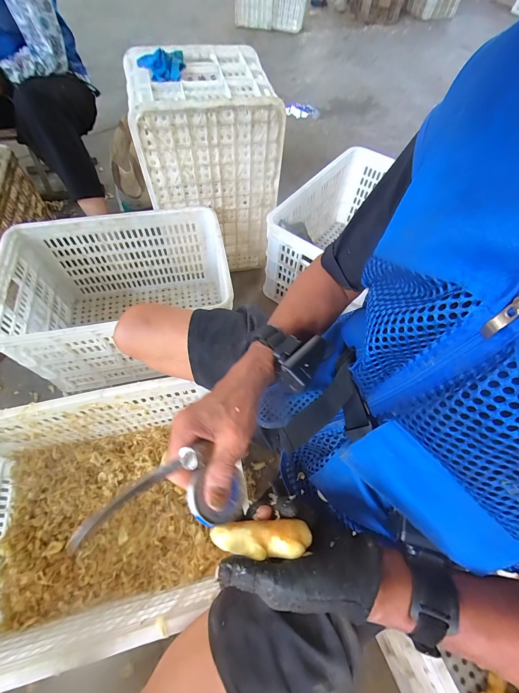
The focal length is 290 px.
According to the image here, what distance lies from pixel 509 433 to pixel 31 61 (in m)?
1.287

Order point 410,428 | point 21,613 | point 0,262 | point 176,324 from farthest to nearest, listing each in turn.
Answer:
point 0,262 > point 21,613 > point 176,324 > point 410,428

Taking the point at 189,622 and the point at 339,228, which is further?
the point at 339,228

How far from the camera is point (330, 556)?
0.253m

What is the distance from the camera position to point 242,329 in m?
0.475

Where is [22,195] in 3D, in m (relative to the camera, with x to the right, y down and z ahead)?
(-0.729, -0.464, 0.885)

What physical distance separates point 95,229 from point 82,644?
81.3cm

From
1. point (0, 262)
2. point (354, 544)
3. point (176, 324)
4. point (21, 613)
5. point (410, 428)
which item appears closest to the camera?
point (410, 428)

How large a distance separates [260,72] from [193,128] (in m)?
0.255

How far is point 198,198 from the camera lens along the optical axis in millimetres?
776

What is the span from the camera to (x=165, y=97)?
597mm

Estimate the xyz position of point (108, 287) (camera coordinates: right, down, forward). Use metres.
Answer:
(-0.488, -0.191, 0.929)

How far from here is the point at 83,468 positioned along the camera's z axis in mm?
659

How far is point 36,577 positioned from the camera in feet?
1.794

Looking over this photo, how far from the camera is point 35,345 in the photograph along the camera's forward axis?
593 mm

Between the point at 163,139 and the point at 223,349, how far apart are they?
0.528 m

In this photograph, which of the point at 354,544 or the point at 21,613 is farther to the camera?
the point at 21,613

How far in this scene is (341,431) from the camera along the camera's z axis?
32.2 centimetres

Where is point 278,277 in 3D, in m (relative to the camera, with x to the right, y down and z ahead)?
(0.059, -0.211, 0.881)

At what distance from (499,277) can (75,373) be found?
0.832m

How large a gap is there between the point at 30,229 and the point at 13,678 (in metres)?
0.825

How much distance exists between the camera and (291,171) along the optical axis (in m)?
1.169

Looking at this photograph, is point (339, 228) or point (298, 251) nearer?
point (298, 251)
